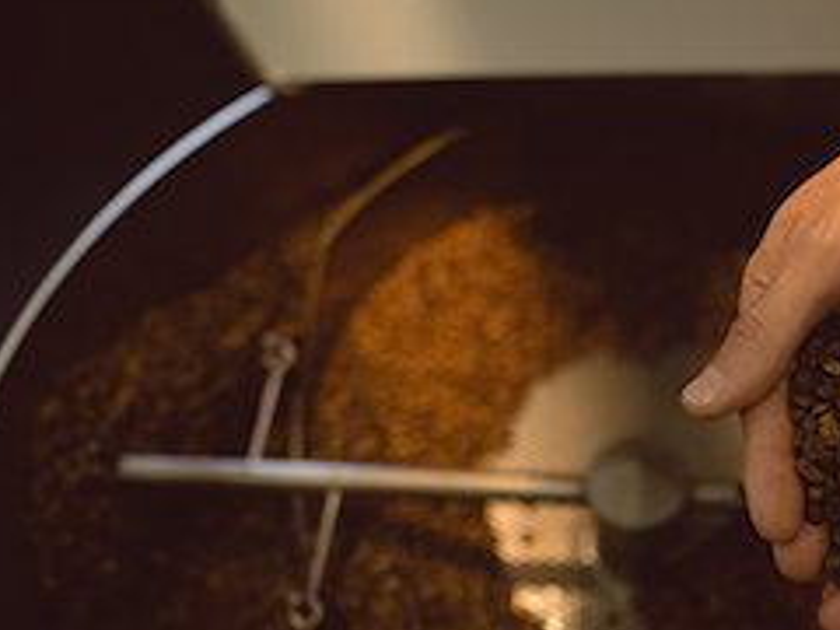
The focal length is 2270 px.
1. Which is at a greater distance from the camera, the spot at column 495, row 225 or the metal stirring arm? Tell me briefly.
That's the spot at column 495, row 225.
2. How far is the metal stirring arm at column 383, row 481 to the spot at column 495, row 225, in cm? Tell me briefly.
Around 17.8 centimetres, point to point.
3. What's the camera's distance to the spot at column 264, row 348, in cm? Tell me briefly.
About 97.2 centimetres from the camera.
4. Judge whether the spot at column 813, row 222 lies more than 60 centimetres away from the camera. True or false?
True
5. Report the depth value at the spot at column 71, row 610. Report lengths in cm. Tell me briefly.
Estimated at 92.7 centimetres.
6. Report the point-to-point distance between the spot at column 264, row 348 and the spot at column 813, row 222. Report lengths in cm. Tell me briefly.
It's about 29.1 centimetres.
